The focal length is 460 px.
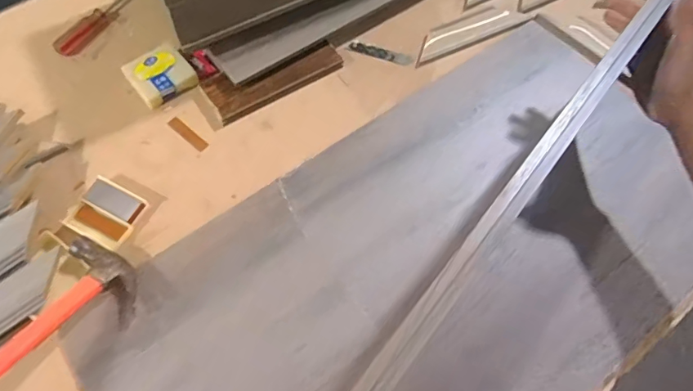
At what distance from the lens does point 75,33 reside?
59.5cm

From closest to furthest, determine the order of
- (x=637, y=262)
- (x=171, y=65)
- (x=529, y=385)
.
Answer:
(x=529, y=385) → (x=637, y=262) → (x=171, y=65)

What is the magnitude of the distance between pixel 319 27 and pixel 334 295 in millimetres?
358

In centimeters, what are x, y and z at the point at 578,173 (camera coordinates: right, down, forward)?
(28.1, -2.7, 58.4)

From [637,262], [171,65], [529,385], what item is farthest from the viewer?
[171,65]

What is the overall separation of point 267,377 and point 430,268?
0.214m

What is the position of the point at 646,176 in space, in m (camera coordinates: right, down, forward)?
(0.352, -0.023, 0.570)

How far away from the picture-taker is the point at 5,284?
0.446m

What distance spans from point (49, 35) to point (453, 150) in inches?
22.45

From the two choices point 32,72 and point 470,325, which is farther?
point 32,72

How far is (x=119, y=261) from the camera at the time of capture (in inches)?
18.26

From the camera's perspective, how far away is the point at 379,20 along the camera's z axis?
27.06 inches

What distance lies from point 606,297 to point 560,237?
0.245 feet

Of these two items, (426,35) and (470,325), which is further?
(426,35)

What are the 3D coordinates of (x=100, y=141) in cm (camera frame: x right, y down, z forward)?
(-30.3, -6.6, 54.6)

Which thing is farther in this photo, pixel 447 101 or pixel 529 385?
pixel 447 101

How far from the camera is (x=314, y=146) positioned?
57.0cm

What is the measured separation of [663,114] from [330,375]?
416 millimetres

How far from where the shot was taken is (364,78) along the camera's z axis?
622 millimetres

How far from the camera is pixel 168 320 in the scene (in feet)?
1.526

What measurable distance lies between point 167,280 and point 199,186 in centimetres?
11.6

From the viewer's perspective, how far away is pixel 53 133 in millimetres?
546

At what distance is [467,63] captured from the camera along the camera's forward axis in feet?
2.057
